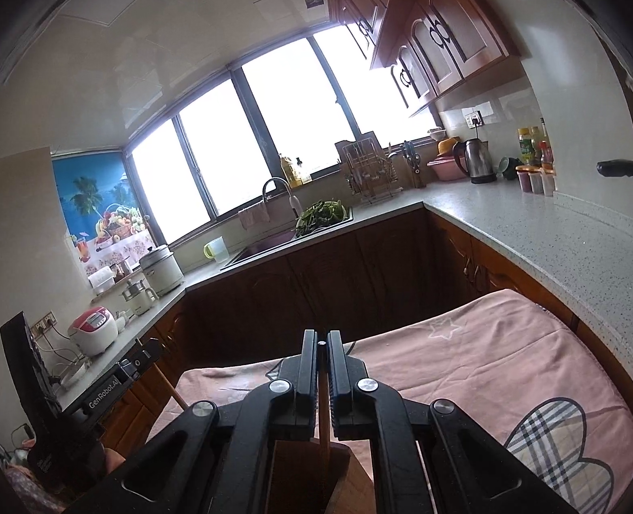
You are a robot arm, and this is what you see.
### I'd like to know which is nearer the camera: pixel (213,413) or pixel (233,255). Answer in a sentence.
It looks like pixel (213,413) is nearer.

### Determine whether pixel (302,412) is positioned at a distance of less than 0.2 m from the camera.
Yep

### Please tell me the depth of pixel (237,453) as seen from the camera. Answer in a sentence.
I'd estimate 0.05 m.

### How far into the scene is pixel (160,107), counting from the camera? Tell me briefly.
Depth: 1.62 m.

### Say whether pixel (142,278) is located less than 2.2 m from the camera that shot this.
Yep

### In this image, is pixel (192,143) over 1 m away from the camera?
Yep

